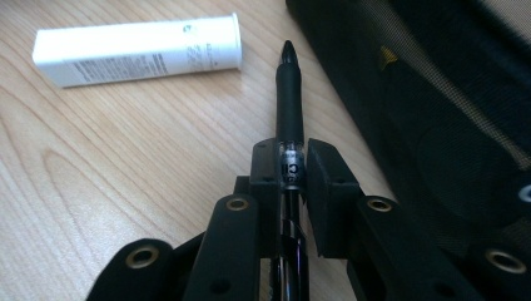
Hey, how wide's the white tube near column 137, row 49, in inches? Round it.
1 in.
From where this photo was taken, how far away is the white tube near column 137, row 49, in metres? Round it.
0.12 m.
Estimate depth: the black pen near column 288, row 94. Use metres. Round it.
0.11 m.
